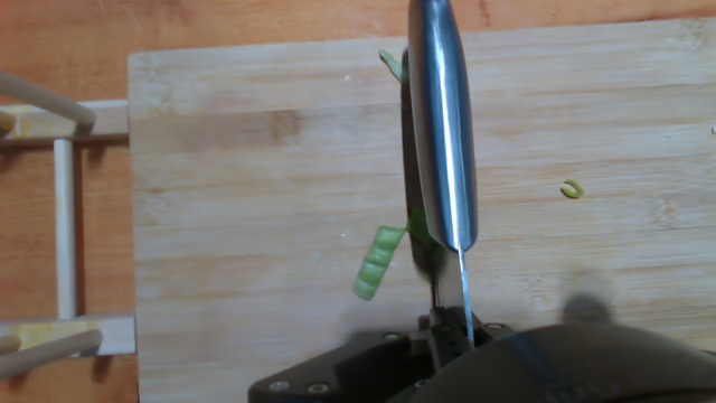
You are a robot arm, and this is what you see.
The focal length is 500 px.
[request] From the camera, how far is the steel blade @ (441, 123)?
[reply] Depth: 17.8 cm.
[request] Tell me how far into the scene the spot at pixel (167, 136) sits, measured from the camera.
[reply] Around 26.9 cm.
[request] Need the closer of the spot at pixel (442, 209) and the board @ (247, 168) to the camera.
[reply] The spot at pixel (442, 209).
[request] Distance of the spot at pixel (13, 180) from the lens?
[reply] The camera is 28.7 cm from the spot at pixel (13, 180).
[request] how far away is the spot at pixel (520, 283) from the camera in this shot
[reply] About 26.3 cm from the camera.
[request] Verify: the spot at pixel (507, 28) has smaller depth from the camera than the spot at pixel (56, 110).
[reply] no
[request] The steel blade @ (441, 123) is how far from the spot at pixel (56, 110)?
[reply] My estimate is 18.4 cm.
